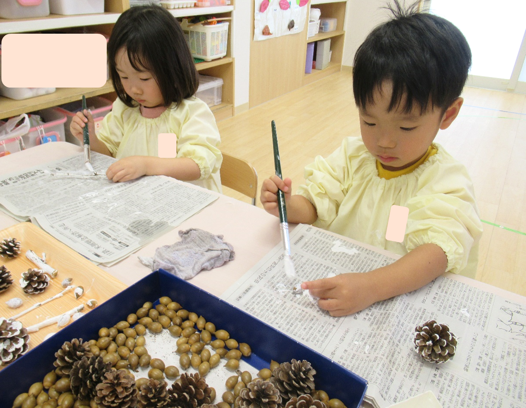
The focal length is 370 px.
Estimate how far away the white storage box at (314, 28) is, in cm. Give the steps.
Endpoints: (313, 20), (311, 36)
Actual span ~ 15.9 cm
Apparent span = sqrt((313 - 311)**2 + (36 - 20)**2) = 16 px
Distance = focal length * actual span / apparent span = 370 * 15.9 / 16 = 367.7 cm
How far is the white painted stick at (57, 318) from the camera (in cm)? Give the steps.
Endpoints: (27, 331), (84, 307)
Actual span ~ 8.6 cm
Apparent span = sqrt((84 - 27)**2 + (331 - 307)**2) = 62 px
Distance = focal length * actual span / apparent span = 370 * 8.6 / 62 = 51.3 cm
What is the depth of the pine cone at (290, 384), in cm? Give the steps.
Endpoints: (276, 388), (314, 369)
Actual span ~ 4.8 cm
Apparent span = sqrt((314 - 276)**2 + (388 - 369)**2) = 42 px
Distance = focal length * actual span / apparent span = 370 * 4.8 / 42 = 42.3 cm
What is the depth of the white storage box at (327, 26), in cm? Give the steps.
Endpoints: (319, 24), (336, 24)
Actual span ~ 18.9 cm
Apparent span = 336 - 319 = 17 px
Distance = focal length * actual span / apparent span = 370 * 18.9 / 17 = 411.4 cm
